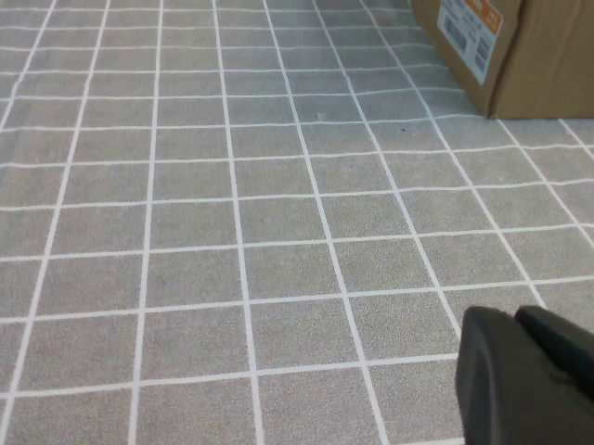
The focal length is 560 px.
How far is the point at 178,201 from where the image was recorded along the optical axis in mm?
322

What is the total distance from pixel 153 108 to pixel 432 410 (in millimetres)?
276

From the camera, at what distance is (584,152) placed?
1.259 feet

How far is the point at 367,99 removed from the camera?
0.420 metres

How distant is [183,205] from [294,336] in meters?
0.110

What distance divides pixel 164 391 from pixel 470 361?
0.538 feet

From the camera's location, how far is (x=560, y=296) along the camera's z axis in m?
0.285

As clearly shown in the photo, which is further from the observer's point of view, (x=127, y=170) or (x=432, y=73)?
(x=432, y=73)

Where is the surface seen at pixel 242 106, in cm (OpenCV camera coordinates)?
(-3.7, -9.3, 40.3)

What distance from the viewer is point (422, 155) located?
1.216 ft

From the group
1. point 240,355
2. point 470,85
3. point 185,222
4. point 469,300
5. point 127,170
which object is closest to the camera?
point 240,355

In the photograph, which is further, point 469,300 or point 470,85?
point 470,85

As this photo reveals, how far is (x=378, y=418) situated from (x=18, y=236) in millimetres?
203

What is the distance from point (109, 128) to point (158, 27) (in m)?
0.161

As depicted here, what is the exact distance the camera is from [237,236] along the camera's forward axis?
0.996 ft

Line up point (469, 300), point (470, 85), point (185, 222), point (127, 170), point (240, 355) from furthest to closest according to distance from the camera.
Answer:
1. point (470, 85)
2. point (127, 170)
3. point (185, 222)
4. point (469, 300)
5. point (240, 355)

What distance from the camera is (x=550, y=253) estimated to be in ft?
1.009

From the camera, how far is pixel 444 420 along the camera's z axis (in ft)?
0.757

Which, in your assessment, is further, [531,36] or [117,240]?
[531,36]

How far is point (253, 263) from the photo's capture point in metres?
0.289

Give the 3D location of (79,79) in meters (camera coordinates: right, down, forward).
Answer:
(-0.158, -0.115, 0.419)

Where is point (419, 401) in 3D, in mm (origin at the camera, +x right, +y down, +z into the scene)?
(52, 70, 236)

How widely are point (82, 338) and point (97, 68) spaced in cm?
25.7
